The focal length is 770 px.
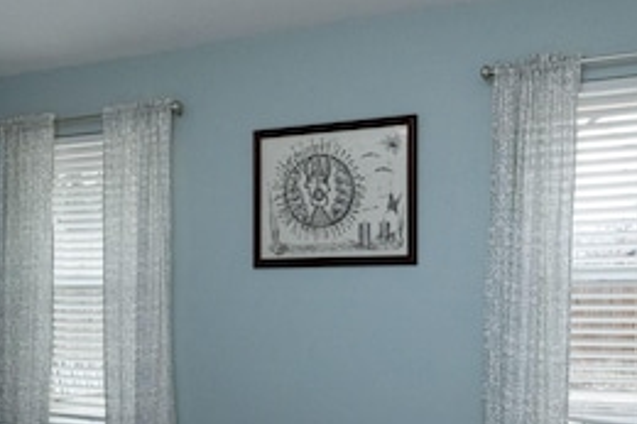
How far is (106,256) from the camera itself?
12.9ft

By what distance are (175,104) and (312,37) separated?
29.9 inches

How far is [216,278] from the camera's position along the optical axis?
149 inches

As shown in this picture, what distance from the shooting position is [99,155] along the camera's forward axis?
13.7 ft

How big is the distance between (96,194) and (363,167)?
1520 millimetres

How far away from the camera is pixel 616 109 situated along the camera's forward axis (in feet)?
10.2

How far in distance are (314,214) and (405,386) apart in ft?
2.93

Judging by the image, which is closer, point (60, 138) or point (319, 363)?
point (319, 363)

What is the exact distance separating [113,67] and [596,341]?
2.79 metres

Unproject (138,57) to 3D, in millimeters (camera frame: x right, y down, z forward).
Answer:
(-928, -773, 4135)

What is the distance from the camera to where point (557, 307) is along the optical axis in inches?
119

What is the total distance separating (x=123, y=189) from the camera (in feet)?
13.0

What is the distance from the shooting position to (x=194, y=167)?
389 centimetres

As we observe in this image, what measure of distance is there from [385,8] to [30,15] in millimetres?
1591

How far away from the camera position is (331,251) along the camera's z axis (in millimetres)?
3539

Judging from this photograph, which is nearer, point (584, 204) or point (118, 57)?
point (584, 204)

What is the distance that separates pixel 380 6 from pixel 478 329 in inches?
57.7

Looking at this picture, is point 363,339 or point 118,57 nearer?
point 363,339

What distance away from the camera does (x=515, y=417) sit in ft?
9.86

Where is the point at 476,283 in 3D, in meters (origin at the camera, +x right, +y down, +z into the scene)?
(0.67, 0.31, 3.24)

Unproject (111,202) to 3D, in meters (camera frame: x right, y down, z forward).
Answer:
(-1.05, -0.03, 3.97)
